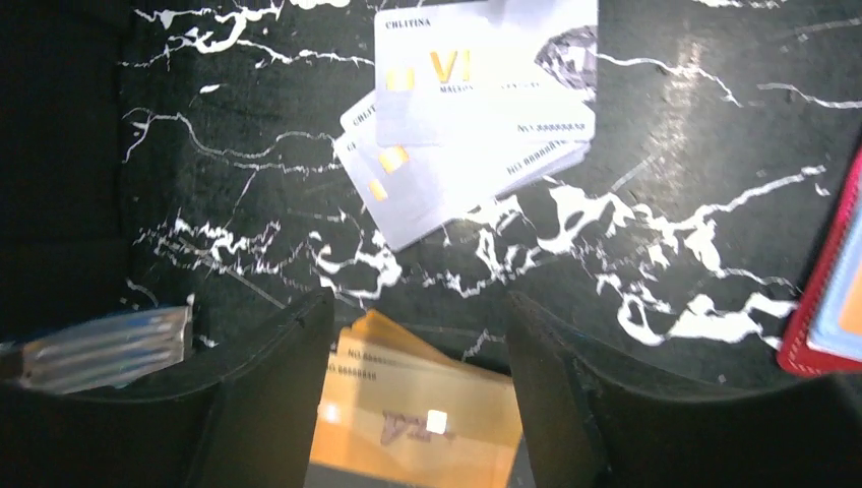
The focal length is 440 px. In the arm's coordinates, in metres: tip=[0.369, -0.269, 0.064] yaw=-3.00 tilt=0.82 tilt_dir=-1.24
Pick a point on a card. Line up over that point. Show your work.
Card: pixel (458, 96)
Where the gripper would land: (437, 281)
Error right in the image ≈ 0.010 m
Error up in the image ≈ 0.076 m
Image right, in the arm's axes = (cos(yaw), sin(yaw)) = (cos(-3.00), sin(-3.00)) = (-0.990, -0.141)
Image up, in the arm's axes = (-sin(yaw), cos(yaw)) = (0.141, -0.990)
Move = error right · image right + error up · image up = 0.010 · (-0.990, -0.141) + 0.076 · (0.141, -0.990) = (0.001, -0.077) m
New position = tip + move = (0.369, -0.269) + (0.001, -0.077) = (0.370, -0.346) m
Length of the move = √(0.001² + (-0.077)²) = 0.077 m
Lined up before moving (within 0.02 m)? 0.077 ≥ 0.02, so no
